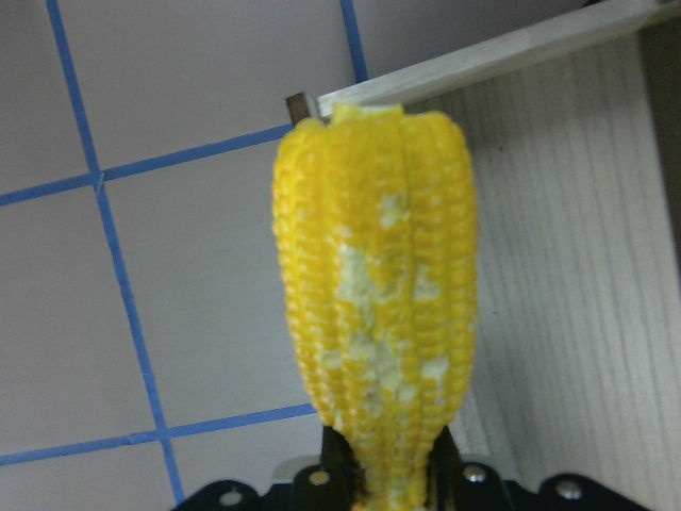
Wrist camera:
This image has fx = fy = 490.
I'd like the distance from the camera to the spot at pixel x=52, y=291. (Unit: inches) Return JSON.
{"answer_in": 16.7}
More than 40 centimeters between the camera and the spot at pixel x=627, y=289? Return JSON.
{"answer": false}
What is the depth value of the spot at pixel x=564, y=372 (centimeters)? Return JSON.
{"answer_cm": 33.3}
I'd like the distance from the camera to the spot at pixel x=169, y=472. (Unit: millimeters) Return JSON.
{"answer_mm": 443}
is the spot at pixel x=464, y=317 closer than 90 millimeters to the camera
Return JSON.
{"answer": false}
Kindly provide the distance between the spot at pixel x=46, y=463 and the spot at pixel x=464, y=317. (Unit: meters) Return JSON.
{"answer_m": 0.478}
